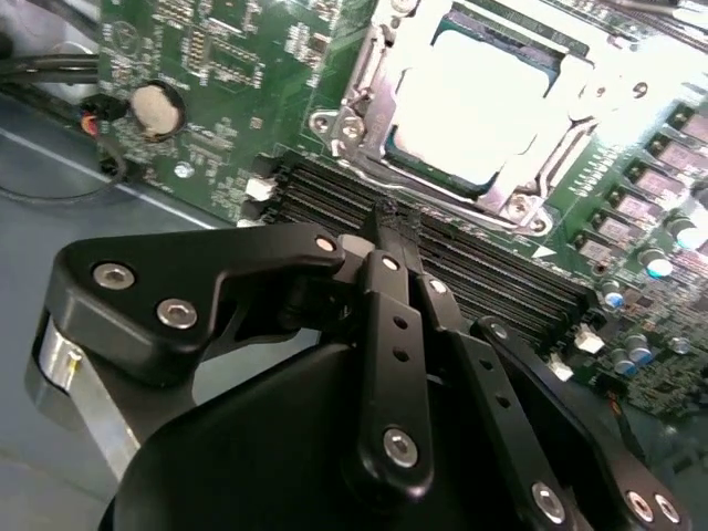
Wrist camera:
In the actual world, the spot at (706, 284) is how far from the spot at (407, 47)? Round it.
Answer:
About 15 centimetres
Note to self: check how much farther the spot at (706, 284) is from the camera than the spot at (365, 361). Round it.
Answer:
About 9 centimetres
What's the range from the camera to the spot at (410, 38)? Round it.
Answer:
About 14 centimetres
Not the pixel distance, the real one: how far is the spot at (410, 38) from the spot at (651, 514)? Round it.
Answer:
About 14 centimetres
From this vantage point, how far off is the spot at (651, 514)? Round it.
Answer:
About 7 centimetres
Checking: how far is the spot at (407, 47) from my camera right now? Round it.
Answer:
About 14 centimetres
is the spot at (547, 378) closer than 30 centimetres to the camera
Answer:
Yes
